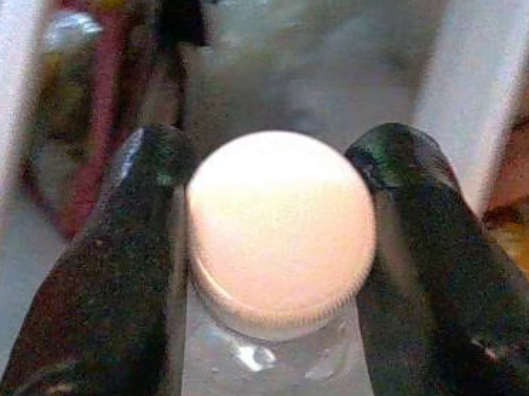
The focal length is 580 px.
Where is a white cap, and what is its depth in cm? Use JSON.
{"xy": [280, 210], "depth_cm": 8.0}
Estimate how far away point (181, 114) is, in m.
0.450
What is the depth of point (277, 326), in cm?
7.4
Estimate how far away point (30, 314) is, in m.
0.062
